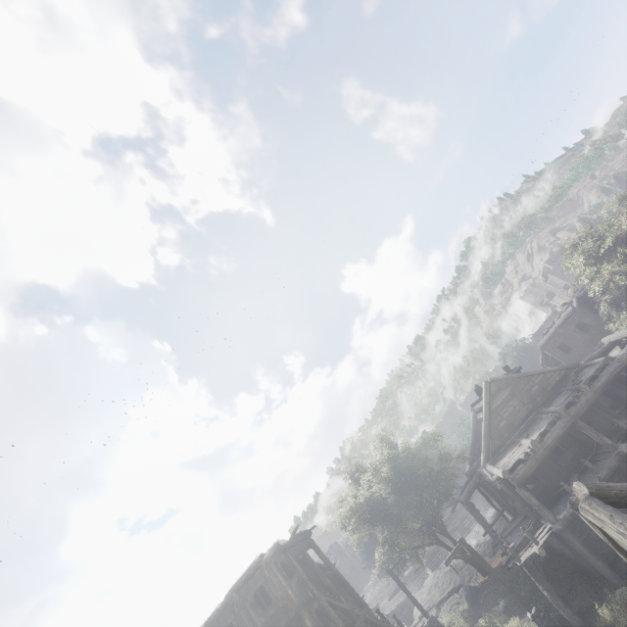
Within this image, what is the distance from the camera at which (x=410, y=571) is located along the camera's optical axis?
174 feet

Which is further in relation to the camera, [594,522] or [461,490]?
[461,490]

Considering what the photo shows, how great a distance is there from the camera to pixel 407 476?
87.4ft

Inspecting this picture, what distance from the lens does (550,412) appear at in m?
17.2

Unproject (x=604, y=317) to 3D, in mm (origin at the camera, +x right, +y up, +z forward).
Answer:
(22894, -346, 24625)

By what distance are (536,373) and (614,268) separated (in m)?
11.1

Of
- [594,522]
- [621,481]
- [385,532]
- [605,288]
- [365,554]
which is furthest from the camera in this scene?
[365,554]

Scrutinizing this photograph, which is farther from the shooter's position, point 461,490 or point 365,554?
point 365,554

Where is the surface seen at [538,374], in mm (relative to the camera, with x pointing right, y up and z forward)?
(14131, -3848, 19703)

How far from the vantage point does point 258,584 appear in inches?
659

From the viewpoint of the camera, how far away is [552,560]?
61.5 ft

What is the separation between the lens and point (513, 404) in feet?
63.8

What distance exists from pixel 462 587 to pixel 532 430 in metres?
19.6

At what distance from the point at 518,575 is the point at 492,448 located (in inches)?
356

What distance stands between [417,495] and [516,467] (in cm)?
1180

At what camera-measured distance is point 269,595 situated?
16422 millimetres

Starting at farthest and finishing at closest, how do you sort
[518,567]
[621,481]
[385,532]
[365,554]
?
[365,554]
[385,532]
[518,567]
[621,481]

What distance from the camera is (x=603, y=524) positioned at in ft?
18.7

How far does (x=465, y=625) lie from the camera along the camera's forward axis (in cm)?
2003

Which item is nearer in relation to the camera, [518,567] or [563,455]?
[563,455]

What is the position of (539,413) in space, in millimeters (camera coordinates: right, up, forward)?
(13191, -5866, 18312)

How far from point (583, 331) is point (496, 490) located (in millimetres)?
14850

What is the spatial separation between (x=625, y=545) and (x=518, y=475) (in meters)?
11.5
